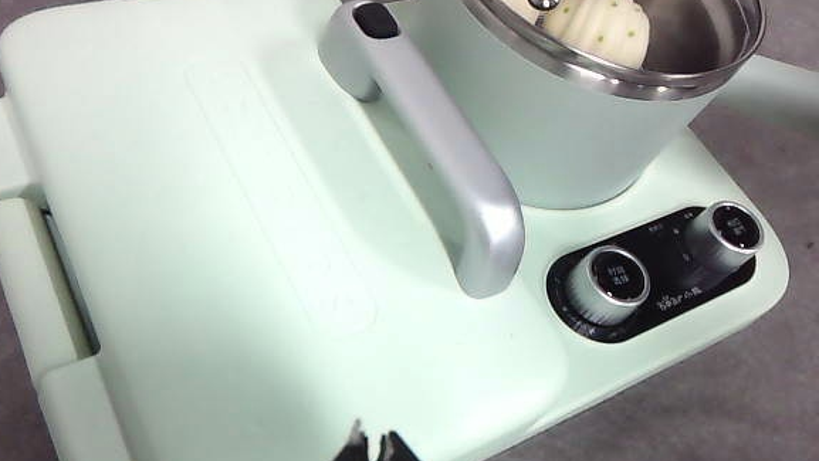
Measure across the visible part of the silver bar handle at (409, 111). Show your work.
True span: about 13.6 cm
Edge pixels: (343, 4), (512, 277)
Apparent span = sqrt((512 - 343)^2 + (277 - 4)^2) = 321 px
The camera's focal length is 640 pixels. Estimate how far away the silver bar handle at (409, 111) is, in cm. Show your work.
Depth = focal length * true span / apparent span = 640 * 13.6 / 321 = 27.1 cm
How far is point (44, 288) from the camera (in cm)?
24.1
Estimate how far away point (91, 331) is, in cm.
24.0
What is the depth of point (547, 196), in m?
0.33
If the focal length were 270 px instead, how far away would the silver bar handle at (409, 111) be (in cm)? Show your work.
Depth = focal length * true span / apparent span = 270 * 13.6 / 321 = 11.4 cm
